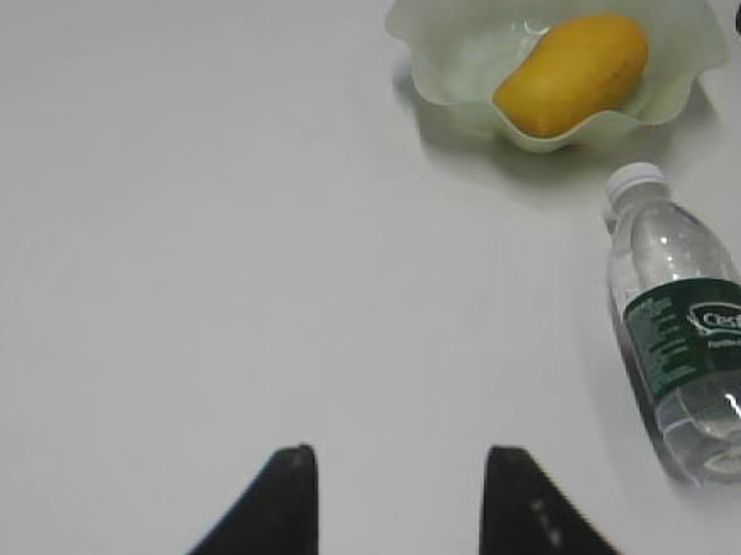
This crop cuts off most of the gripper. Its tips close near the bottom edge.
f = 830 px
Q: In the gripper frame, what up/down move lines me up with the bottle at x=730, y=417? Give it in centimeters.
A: down 10.4 centimeters
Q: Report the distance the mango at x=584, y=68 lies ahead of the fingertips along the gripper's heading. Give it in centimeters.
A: 41.7 centimeters
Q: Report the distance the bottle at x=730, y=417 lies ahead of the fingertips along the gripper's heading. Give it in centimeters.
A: 21.3 centimeters
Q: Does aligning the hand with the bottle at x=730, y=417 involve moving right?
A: yes
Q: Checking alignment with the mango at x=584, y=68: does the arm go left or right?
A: right
